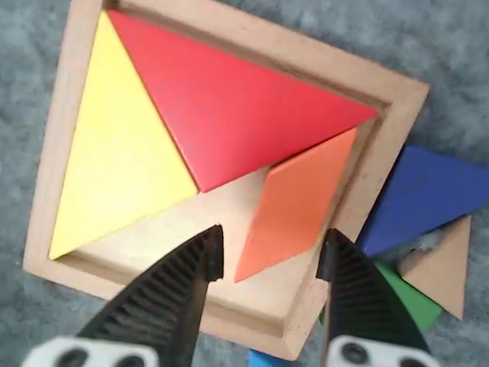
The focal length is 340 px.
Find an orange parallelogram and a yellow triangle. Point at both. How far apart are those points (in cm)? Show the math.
Orange parallelogram: at (294, 202), depth ≈ 12.7 cm
Yellow triangle: at (115, 153), depth ≈ 12.6 cm
Difference across the image ≈ 6.8 cm
Depth difference = 12.7 - 12.6 = 0.1 cm
Straight-line distance = √(difference across the image² + depth difference²) = √(6.8² + 0.1²) = 6.8 cm
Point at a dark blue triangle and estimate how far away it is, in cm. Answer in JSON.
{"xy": [428, 192], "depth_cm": 12.7}
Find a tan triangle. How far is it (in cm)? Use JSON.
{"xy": [443, 264], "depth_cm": 13.5}
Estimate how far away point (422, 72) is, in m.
0.122
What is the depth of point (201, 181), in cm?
12.7
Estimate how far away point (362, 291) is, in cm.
9.4
